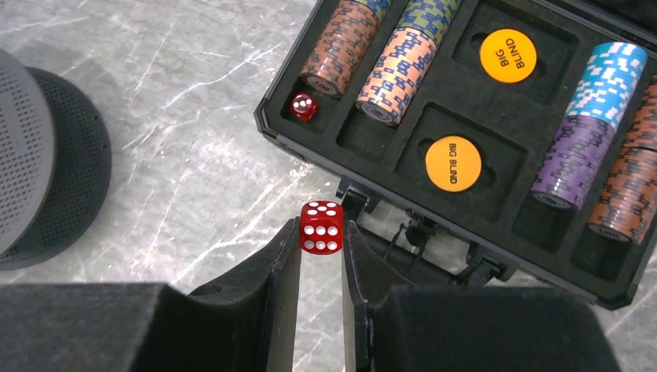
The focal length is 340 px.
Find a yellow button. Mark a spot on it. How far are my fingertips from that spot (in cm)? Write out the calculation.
Where the fingertips would meet: pixel (321, 226), depth ~ 14.9 cm
Yellow button: pixel (507, 52), depth ~ 29.0 cm
Ahead = object depth - fingertip depth = 29.0 - 14.9 = 14.1 cm
Right of the fingertips ~ 15.7 cm
Down from the fingertips ~ -13.4 cm
Distance = sqrt(ahead**2 + right**2 + down**2) = sqrt(14.1**2 + 15.7**2 + (-13.4)**2) = 25.0 cm
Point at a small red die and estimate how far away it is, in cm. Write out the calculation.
Location: (304, 105)
Edges: (293, 98), (314, 115)
Apparent size = sqrt((314 - 293)**2 + (115 - 98)**2) = 27 px
Real size ~ 2.2 cm
Distance from the camera = focal length * real size / apparent size = 340 * 2.2 / 27 = 27.7 cm
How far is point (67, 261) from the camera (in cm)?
31.8
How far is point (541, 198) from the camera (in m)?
0.273
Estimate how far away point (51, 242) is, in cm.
31.4
